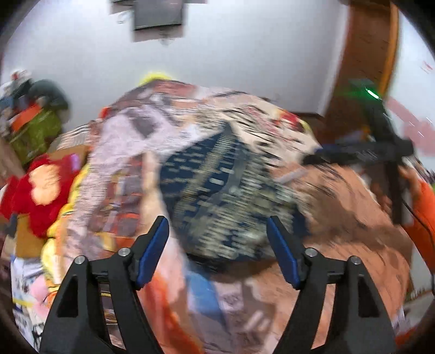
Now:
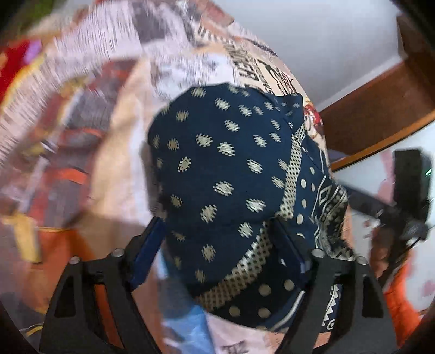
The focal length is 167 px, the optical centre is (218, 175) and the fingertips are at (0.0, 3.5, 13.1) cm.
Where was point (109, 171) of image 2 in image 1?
[148, 210]
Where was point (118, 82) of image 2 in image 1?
[140, 167]
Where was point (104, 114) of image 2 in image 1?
[139, 185]
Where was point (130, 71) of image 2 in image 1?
[144, 159]
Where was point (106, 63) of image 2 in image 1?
[130, 160]
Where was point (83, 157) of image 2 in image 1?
[134, 207]
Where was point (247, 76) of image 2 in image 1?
[205, 129]
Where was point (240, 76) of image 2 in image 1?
[201, 132]
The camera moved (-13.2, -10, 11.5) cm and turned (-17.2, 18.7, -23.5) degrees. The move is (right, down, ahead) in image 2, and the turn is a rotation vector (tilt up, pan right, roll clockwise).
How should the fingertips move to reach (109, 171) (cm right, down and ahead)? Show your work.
In image 1: (148, 210)
Lens distortion: large, but it has little effect on this depth
Without the rotation = (148, 210) rotated by (17.2, -18.7, 23.5) degrees = (71, 111)
Shift in y = 111 - 171 = -60 px
Pixels from centre = 111 - 175 = -64 px
Depth = (focal length · move down - pixels from centre · move ahead) / shift = (167 · (-10) - (-64) · 11.5) / (-60) = (-1670 - (-736)) / (-60) = -934 / (-60) = 15.6 cm
Right of the camera ≈ -12.0 cm
Down from the camera ≈ -0.4 cm
Offset = (right, down, depth) - fingertips = (-12.0, -0.4, 15.6) - (0.0, 3.5, 13.1) = (-12.0, -3.9, 2.5) cm
Between the fingers? no
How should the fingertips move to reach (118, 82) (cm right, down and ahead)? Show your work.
In image 1: (140, 167)
Lens distortion: too large to triangulate
Depth by eye ≈ 15.9 cm
Right of the camera ≈ -12.6 cm
Down from the camera ≈ -11.8 cm
Offset = (right, down, depth) - fingertips = (-12.6, -11.8, 15.9) - (0.0, 3.5, 13.1) = (-12.6, -15.3, 2.8) cm
Between the fingers? no
